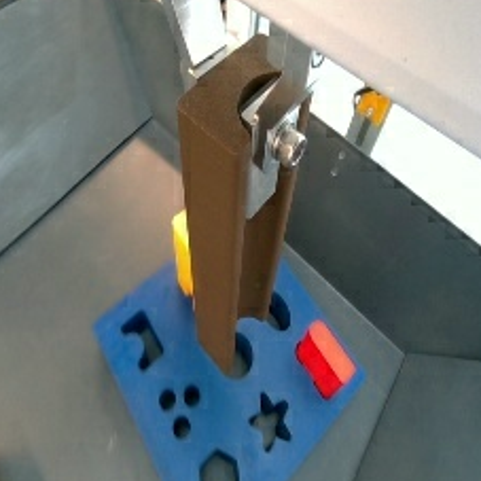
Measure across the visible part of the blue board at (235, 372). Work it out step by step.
Real size ≈ 23.2 cm
Opposite edges: (142, 436), (322, 314)
Apparent size = sqrt((322 - 142)^2 + (436 - 314)^2) = 217 px
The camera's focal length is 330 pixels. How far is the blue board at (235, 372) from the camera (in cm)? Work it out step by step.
Depth = focal length * real size / apparent size = 330 * 23.2 / 217 = 35.3 cm
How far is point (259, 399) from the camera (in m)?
0.362
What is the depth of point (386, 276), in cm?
41.8
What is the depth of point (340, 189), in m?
0.415
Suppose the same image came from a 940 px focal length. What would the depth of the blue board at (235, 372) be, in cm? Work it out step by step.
Depth = focal length * real size / apparent size = 940 * 23.2 / 217 = 100.5 cm
